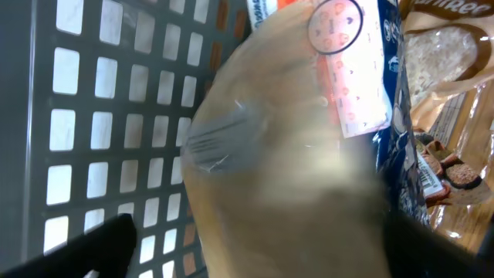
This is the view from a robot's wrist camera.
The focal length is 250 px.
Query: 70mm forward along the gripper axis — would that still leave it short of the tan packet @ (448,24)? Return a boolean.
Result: true
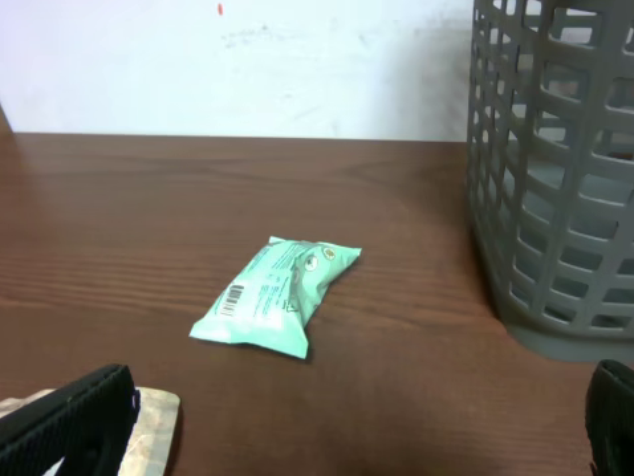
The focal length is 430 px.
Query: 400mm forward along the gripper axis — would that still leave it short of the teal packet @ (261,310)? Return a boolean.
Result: false
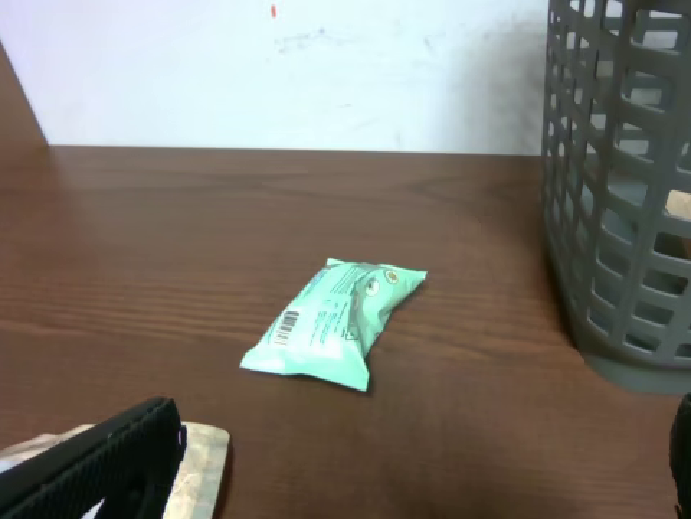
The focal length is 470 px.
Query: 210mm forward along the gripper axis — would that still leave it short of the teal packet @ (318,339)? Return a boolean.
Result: false
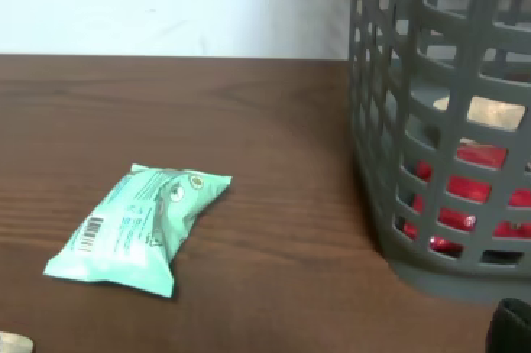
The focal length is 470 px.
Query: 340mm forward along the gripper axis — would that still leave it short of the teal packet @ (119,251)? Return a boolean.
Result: false
